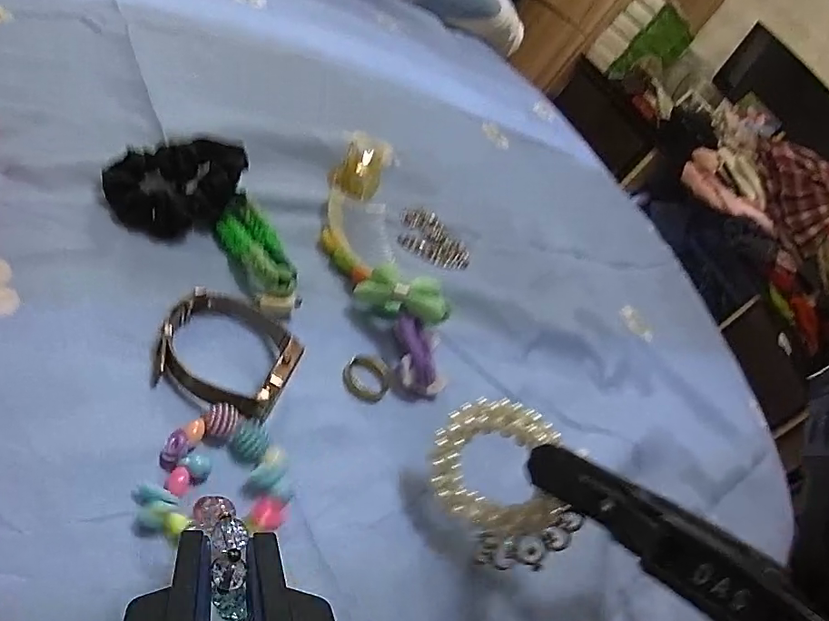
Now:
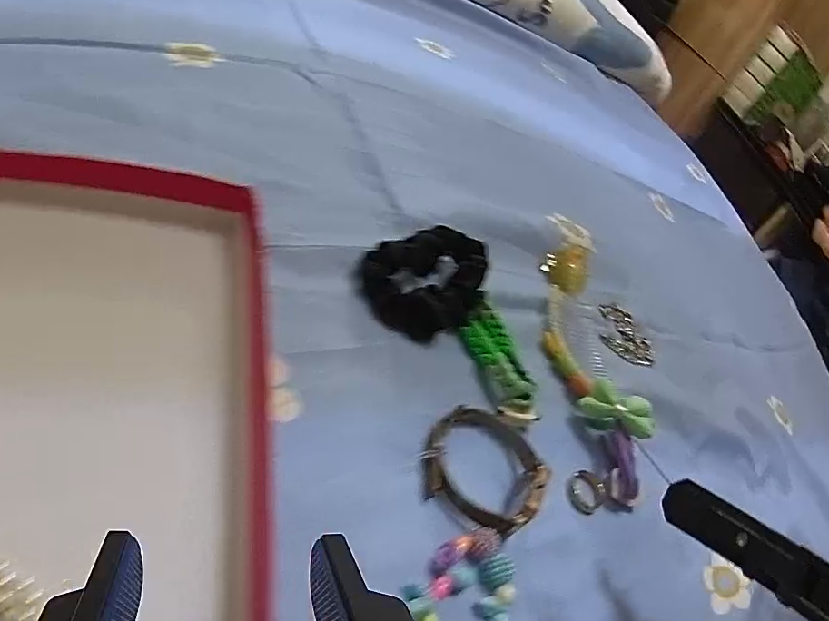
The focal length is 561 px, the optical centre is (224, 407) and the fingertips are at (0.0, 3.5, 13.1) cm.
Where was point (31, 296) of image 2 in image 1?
out of view
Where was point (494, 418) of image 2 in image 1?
[247, 306]
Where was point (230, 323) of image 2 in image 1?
out of view
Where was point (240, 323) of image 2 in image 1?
out of view
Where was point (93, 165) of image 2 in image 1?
out of view
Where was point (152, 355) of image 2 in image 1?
out of view
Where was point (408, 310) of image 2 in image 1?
[149, 210]
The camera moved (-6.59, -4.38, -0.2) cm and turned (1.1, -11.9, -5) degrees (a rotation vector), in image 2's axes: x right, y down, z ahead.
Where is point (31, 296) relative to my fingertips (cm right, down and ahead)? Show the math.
Match in image 1: out of view, so can't triangulate
Depth by eye ≈ 23.0 cm
Right of the camera ≈ -8.4 cm
Down from the camera ≈ -4.8 cm
From the fingertips = (right, down, depth) − fingertips = (-8.4, -4.8, 23.0) − (0.0, 3.5, 13.1) = (-8.4, -8.3, 9.9) cm
Between the fingers? no
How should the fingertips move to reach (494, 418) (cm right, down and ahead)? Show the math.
Match in image 1: (247, 306)
Lens distortion: too large to triangulate
Depth by eye ≈ 25.0 cm
Right of the camera ≈ 13.1 cm
Down from the camera ≈ 0.5 cm
From the fingertips = (right, down, depth) − fingertips = (13.1, 0.5, 25.0) − (0.0, 3.5, 13.1) = (13.1, -3.0, 11.9) cm
Between the fingers? no
